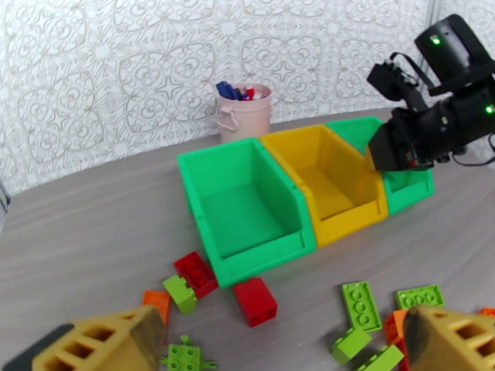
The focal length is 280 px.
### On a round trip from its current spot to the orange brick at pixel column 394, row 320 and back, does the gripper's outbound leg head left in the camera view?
no

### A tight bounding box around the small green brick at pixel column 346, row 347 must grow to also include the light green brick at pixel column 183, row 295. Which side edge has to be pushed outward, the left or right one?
left

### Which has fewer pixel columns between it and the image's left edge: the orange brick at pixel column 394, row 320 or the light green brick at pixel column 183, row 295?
the light green brick

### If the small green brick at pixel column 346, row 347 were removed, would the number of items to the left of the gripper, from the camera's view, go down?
no

